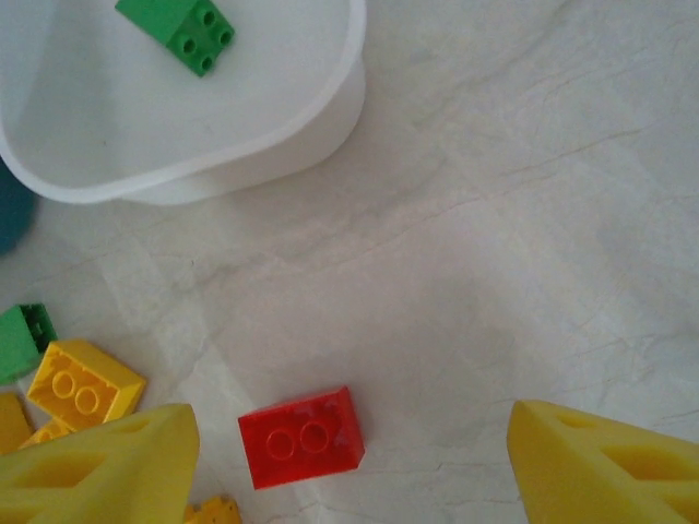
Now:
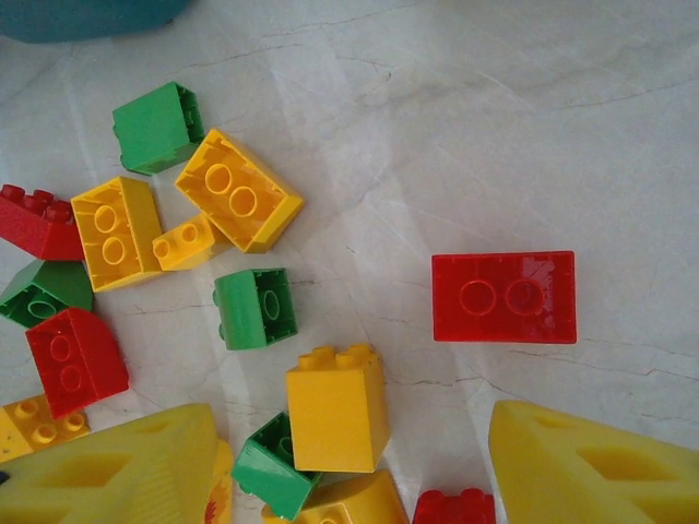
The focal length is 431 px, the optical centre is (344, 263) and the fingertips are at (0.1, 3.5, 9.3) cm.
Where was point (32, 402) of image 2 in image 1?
out of view
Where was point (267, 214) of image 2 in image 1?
[107, 407]
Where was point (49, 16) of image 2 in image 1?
out of view
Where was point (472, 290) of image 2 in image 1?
[275, 440]
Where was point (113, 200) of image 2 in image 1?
out of view
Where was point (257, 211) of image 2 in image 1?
[99, 406]
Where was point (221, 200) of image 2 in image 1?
[68, 402]
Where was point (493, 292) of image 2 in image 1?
[290, 437]
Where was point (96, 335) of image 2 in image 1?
out of view
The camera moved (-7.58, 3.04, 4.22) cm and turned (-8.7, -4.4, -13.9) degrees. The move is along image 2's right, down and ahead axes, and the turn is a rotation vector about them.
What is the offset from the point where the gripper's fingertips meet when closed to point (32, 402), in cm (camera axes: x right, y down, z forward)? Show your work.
Same point in image 1: out of view, so can't triangulate
Depth ~ 21.9 cm
Right of the camera ~ -16.1 cm
Down from the camera ~ 7.2 cm
Offset = (right, down, depth) - fingertips = (-16.1, 7.2, 21.9) - (0.1, 3.5, 9.3) = (-16.2, 3.7, 12.6) cm
Would the fingertips close on that exact spot? no
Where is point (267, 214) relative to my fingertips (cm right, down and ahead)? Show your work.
Same point in image 1: (107, 407)
Lens distortion: small
With the camera's turn undone = (107, 407) rotated by (8.7, 4.4, 13.9) degrees = (136, 281)
Shift in x = 136 - 267 = -131 px
Pixels from centre = 136 - 344 = -208 px
Depth = (focal length * move right - pixels from centre * move ahead) / shift = (431 * (-7.58) - (-208) * 4.22) / (-131) = (-3266.98 - (-877.76)) / (-131) = -2389.22 / (-131) = 18.2 cm
Right of the camera = (x - centre x) * depth / focal length = (267 - 344) * 18.2 / 431 = -3.3 cm
Down from the camera = (y - centre y) * depth / focal length = (214 - 263) * 18.2 / 431 = -2.1 cm
Offset = (right, down, depth) - fingertips = (-3.3, -2.1, 18.2) - (0.1, 3.5, 9.3) = (-3.4, -5.6, 8.9) cm
Would the fingertips close on that exact spot? no
